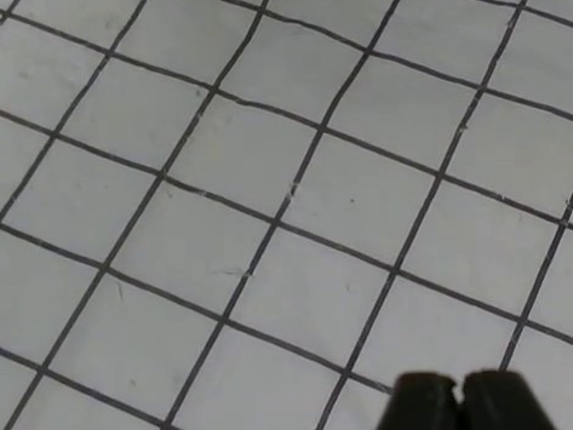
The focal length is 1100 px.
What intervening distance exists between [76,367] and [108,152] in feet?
0.275

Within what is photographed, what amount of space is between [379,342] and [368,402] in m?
0.021

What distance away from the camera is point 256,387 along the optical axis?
37.8 centimetres

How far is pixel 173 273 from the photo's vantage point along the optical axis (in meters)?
0.401

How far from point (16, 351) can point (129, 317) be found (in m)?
0.040

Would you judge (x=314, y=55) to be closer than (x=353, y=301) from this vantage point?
No

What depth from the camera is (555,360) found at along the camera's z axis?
36.3 centimetres

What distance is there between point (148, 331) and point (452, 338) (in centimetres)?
10.6

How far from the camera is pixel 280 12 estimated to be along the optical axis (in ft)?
1.448

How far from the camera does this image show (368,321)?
38.1 centimetres

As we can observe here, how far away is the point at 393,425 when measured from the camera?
101 mm

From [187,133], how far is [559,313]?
0.156m

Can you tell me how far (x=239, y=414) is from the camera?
1.229 ft

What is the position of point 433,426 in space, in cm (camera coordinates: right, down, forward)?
(1.3, 1.9, 10.0)

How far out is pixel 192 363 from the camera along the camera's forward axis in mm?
385

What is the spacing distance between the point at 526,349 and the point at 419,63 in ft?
0.397

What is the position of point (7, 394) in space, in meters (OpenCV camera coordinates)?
(-0.093, 0.061, 0.392)

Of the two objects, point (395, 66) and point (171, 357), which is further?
point (395, 66)

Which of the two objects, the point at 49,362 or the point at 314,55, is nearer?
the point at 49,362

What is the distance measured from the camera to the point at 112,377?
388mm

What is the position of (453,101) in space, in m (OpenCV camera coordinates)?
(0.063, -0.043, 0.411)
